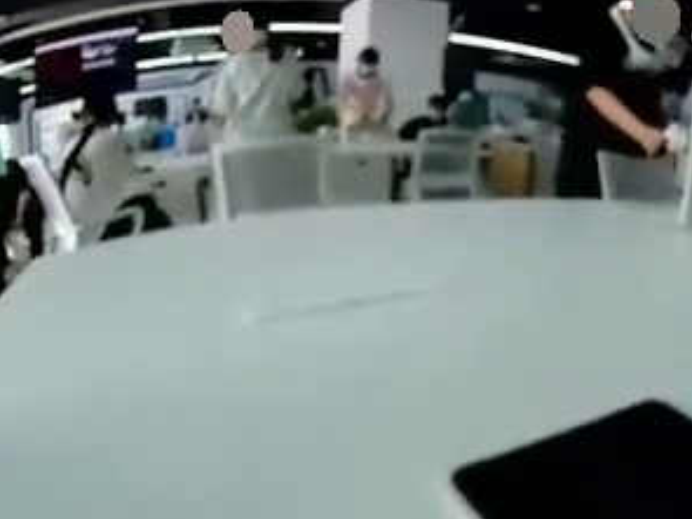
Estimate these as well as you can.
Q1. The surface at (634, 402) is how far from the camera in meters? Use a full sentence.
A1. Seen from the camera, the surface at (634, 402) lies at a depth of 0.38 meters.

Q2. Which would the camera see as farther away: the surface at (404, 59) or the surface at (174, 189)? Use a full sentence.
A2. Looking at the surface at (404, 59) and the surface at (174, 189), the one further back is the surface at (404, 59).

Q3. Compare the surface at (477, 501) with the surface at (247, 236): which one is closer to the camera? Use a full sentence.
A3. Between the surface at (477, 501) and the surface at (247, 236), the one that comes first in depth is the surface at (477, 501).

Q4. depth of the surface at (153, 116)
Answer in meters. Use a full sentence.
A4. From where the picture was taken, the surface at (153, 116) is about 5.49 meters away.

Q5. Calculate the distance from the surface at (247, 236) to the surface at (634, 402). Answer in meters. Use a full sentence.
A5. A string stretched from the surface at (247, 236) to the surface at (634, 402) would measure 0.81 meters.

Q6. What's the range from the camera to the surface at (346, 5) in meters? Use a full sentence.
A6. The distance between the camera and the surface at (346, 5) comes out to 5.54 meters.

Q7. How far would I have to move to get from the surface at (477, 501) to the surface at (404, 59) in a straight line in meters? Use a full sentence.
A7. The 3D distance between the surface at (477, 501) and the surface at (404, 59) comes to 5.65 meters.

